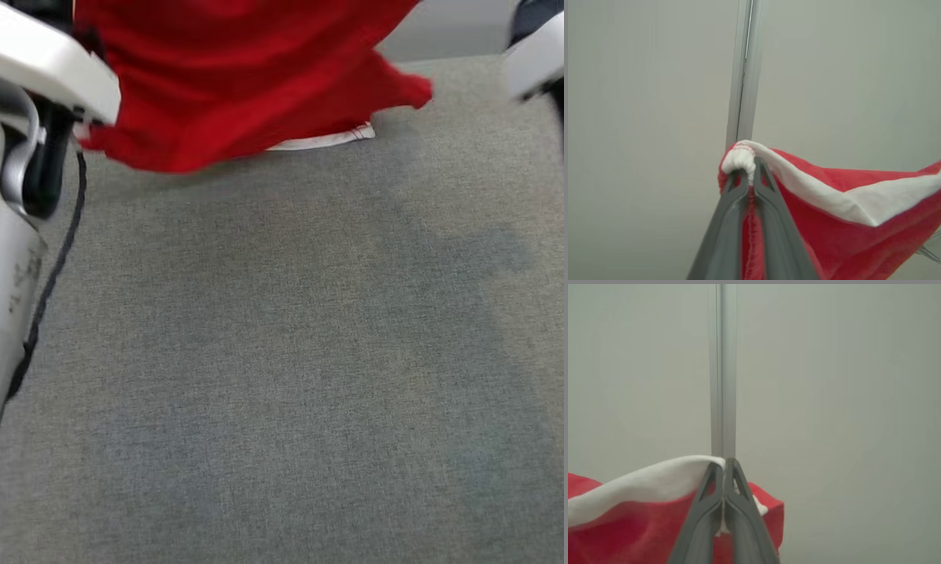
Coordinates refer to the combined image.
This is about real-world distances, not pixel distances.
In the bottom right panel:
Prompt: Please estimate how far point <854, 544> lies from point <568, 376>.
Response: It comes to 80.6 centimeters.

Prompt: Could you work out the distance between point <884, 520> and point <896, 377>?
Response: ~28.8 centimeters

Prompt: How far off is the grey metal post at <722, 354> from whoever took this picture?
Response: It's about 51.8 centimeters away.

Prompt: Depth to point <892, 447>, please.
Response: That's 47.1 centimeters.

